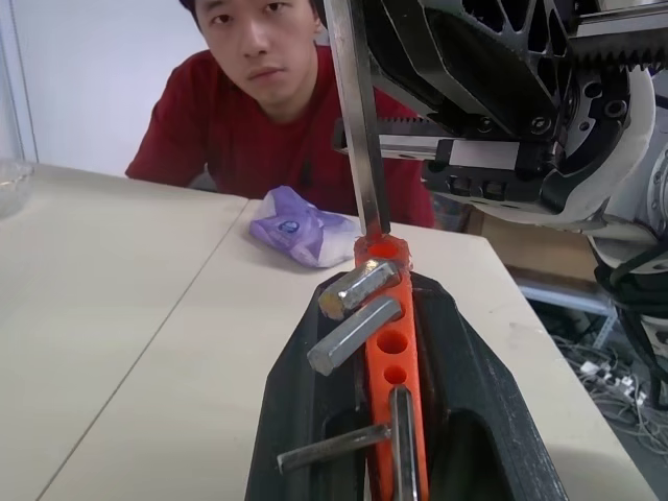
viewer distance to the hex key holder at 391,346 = 6.9 cm
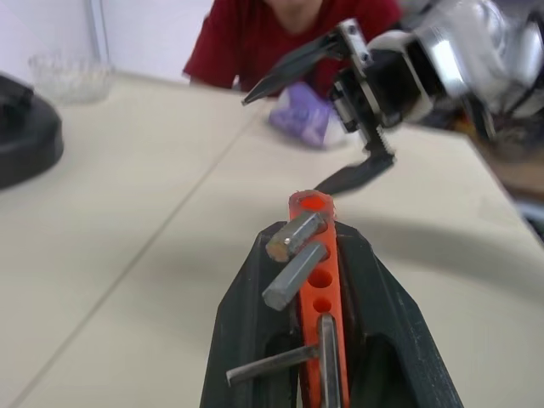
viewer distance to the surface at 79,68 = 52.8 cm
